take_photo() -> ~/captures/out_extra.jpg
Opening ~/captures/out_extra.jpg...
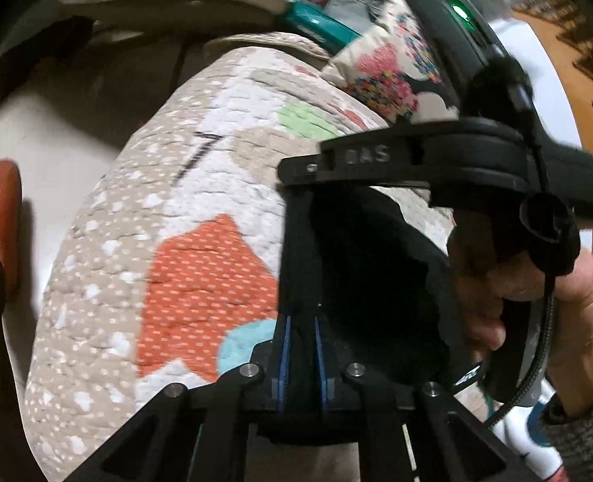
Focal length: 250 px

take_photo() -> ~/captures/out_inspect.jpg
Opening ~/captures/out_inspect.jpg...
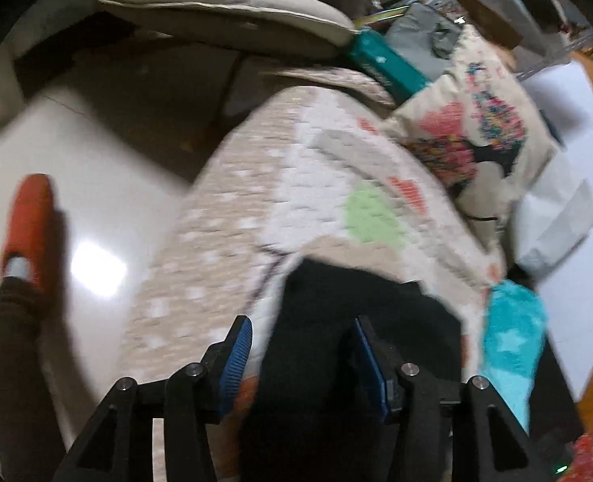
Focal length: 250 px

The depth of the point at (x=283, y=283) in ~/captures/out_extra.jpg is 15 centimetres.
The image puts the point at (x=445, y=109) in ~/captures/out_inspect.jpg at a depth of 32 centimetres.
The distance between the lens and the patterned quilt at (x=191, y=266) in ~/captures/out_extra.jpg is 13 centimetres.
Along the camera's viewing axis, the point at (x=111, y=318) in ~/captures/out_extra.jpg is 10 centimetres out.
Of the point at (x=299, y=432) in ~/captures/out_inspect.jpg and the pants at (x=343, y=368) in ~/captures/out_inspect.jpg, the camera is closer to the point at (x=299, y=432) in ~/captures/out_inspect.jpg.
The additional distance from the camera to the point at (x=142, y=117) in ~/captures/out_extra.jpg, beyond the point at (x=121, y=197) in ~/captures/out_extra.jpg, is 39 centimetres.
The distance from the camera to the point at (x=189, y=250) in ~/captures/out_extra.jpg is 13 centimetres.
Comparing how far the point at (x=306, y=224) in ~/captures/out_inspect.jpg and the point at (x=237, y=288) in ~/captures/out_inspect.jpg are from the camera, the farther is the point at (x=306, y=224) in ~/captures/out_inspect.jpg.
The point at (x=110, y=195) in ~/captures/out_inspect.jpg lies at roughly 43 centimetres from the camera.
